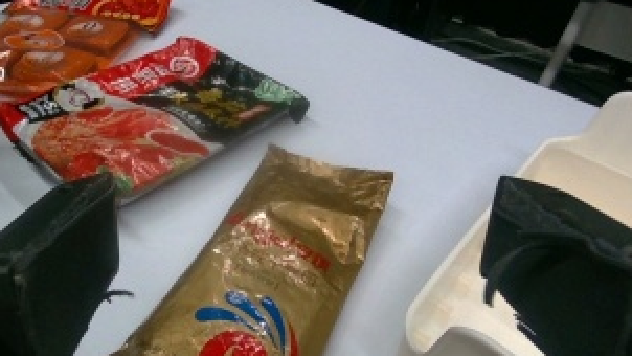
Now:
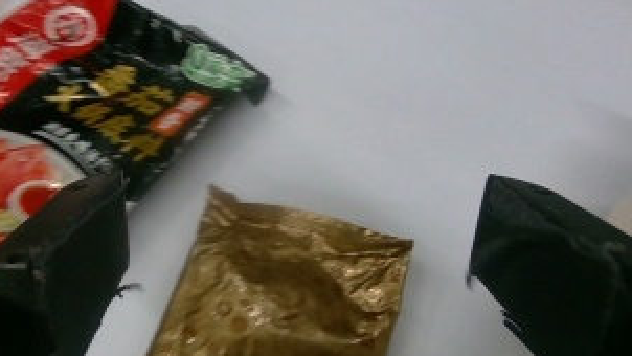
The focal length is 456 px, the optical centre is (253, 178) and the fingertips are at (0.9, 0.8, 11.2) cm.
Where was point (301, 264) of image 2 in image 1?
[323, 187]
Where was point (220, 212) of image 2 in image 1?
[275, 156]
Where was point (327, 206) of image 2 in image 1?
[341, 162]
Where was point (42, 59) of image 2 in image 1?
[166, 78]
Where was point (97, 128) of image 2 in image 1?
[200, 111]
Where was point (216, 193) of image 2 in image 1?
[273, 147]
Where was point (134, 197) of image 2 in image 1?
[222, 143]
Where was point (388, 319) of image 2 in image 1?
[375, 214]
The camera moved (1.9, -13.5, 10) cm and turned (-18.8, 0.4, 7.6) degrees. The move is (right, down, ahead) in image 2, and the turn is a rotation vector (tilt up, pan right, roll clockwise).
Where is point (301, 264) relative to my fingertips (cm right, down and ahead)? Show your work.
In image 1: (323, 187)
Lens distortion: small
Corrected for the turn = (323, 187) rotated by (18.8, -0.4, -7.6) degrees = (314, 23)
Shift in y = 23 − 264 = -241 px
Pixels from centre = 23 − 178 = -155 px
Depth = (focal length × move down − pixels from centre × move ahead) ÷ shift = (456 × (-13.5) − (-155) × 10) ÷ (-241) = (-6156 − (-1550)) ÷ (-241) = -4606 ÷ (-241) = 19.1 cm
Right of the camera = (x − centre x) × depth ÷ focal length = (301 − 253) × 19.1 ÷ 456 = 2.0 cm
Down from the camera = (y − centre y) × depth ÷ focal length = (264 − 178) × 19.1 ÷ 456 = 3.6 cm
Offset = (right, down, depth) − fingertips = (2.0, 3.6, 19.1) − (0.9, 0.8, 11.2) = (1.1, 2.8, 7.9) cm
Between the fingers? no
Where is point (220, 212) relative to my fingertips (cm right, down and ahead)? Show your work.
In image 1: (275, 156)
Lens distortion: small
Corrected for the turn = (275, 156) rotated by (18.8, -0.4, -7.6) degrees = (259, -5)
Shift in y = -5 − 212 = -217 px
Pixels from centre = -5 − 178 = -183 px
Depth = (focal length × move down − pixels from centre × move ahead) ÷ shift = (456 × (-13.5) − (-183) × 10) ÷ (-217) = (-6156 − (-1830)) ÷ (-217) = -4326 ÷ (-217) = 19.9 cm
Right of the camera = (x − centre x) × depth ÷ focal length = (220 − 253) × 19.9 ÷ 456 = -1.4 cm
Down from the camera = (y − centre y) × depth ÷ focal length = (212 − 178) × 19.9 ÷ 456 = 1.5 cm
Offset = (right, down, depth) − fingertips = (-1.4, 1.5, 19.9) − (0.9, 0.8, 11.2) = (-2.3, 0.7, 8.7) cm
Between the fingers? no
